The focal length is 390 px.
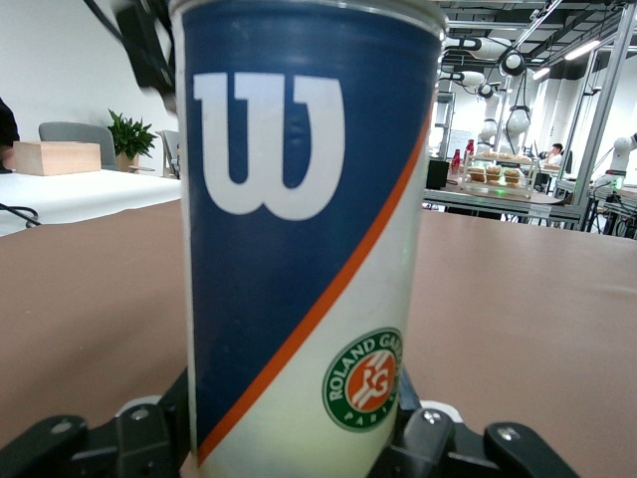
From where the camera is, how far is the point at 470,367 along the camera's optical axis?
33.7 cm

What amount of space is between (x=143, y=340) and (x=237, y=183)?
0.302m

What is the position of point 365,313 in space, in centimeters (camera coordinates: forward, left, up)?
(8.5, -1.0, -1.5)

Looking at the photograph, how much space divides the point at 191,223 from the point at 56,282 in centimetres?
42.8

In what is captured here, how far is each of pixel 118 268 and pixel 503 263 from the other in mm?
598

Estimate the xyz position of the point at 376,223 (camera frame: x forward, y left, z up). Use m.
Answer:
(0.080, -0.011, 0.004)

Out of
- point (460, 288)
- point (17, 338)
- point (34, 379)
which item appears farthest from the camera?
point (460, 288)

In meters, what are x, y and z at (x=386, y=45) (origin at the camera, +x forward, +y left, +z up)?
(0.071, -0.012, 0.037)

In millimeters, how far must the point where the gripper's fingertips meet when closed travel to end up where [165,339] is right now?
212

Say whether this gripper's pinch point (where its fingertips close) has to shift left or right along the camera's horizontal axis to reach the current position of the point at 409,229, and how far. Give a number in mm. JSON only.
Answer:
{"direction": "right", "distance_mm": 30}

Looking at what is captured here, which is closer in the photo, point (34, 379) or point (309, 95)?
point (309, 95)

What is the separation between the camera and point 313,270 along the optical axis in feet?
0.258

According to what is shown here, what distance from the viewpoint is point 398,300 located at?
9.0cm

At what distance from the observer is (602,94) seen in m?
1.495

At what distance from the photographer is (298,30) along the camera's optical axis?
0.220 ft

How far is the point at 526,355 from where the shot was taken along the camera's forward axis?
0.367 metres

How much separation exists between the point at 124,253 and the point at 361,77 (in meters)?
0.545

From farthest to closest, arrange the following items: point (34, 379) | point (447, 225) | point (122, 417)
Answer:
point (447, 225)
point (34, 379)
point (122, 417)

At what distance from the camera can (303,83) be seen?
0.227 ft

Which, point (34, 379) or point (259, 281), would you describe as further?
point (34, 379)

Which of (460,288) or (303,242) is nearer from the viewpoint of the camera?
(303,242)

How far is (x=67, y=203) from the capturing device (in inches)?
32.27

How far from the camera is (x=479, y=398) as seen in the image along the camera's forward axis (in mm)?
296

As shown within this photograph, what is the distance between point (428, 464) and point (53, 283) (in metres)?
0.463

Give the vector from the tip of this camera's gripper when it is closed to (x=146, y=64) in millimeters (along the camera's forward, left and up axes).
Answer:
(63, 93, 168)

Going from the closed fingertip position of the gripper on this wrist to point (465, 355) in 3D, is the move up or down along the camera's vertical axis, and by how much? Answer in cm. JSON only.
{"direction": "down", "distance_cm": 4.2}

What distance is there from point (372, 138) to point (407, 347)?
1.051ft
